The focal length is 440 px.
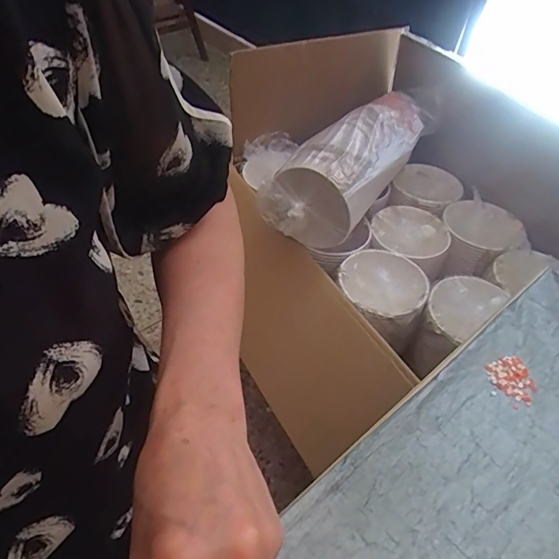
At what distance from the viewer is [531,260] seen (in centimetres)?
89.7

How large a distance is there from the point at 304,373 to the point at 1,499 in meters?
0.56

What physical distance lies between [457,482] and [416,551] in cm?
7.2

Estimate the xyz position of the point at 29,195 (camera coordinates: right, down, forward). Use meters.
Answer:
(-0.119, -0.040, 0.211)

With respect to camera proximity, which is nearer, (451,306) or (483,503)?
(483,503)

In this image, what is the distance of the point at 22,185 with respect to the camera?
20.8cm

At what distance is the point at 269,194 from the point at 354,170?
5.98 inches

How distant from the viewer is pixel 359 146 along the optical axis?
2.572 ft

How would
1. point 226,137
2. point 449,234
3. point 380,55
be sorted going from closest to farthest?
point 226,137, point 449,234, point 380,55

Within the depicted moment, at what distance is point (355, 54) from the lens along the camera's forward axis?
3.681 ft

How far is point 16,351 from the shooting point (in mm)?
209

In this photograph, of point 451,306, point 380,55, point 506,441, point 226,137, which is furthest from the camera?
point 380,55

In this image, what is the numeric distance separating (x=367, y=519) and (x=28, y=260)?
1.046 feet

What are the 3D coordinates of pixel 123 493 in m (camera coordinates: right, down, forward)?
(-0.128, 0.176, 0.364)

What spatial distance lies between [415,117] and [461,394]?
2.006ft

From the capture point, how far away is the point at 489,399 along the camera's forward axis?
44.6 cm

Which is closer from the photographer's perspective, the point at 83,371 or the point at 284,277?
the point at 83,371

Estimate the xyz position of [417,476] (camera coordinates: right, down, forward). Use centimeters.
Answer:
(12.0, 17.2, 38.5)

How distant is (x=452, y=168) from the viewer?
103.1 centimetres

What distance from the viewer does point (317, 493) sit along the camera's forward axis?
0.37 metres

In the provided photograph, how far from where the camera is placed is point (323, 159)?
2.429 ft

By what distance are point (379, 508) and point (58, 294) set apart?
0.993ft

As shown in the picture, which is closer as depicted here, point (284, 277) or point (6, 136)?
point (6, 136)
